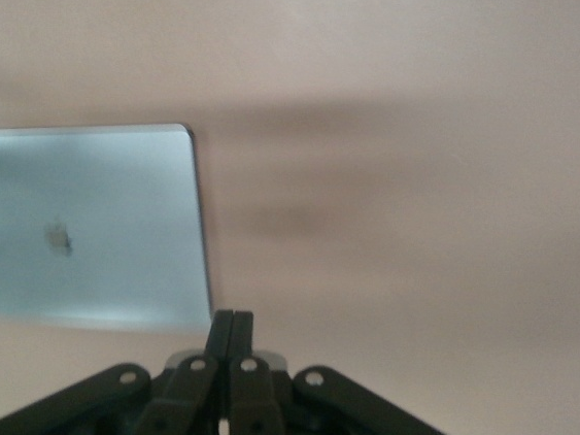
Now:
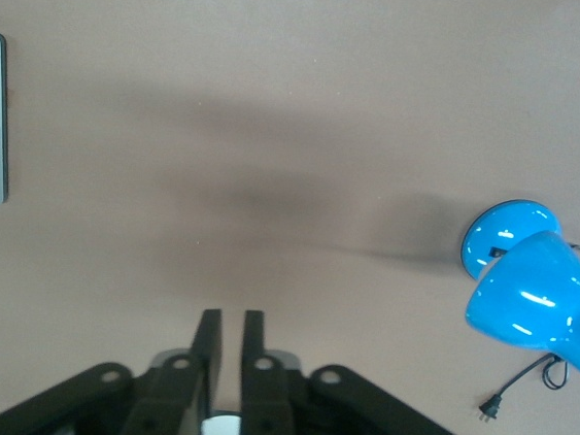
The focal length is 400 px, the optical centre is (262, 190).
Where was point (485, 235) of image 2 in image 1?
out of view
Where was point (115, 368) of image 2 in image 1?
on the gripper
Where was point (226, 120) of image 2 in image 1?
[497, 168]
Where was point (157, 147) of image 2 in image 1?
[396, 224]
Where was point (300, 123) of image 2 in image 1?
out of view
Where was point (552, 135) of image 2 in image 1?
out of view
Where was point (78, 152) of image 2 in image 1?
[292, 246]
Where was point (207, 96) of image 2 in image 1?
[466, 141]
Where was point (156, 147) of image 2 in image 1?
[395, 224]
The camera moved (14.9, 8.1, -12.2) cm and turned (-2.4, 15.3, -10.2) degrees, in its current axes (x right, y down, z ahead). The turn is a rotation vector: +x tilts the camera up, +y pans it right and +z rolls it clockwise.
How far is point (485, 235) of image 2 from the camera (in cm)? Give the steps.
Match in image 1: out of view, so can't triangulate
Estimated depth ≈ 55.2 cm
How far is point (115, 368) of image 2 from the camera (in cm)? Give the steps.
Match in image 1: it moves with the camera, so can't triangulate
Estimated depth ≈ 11.1 cm
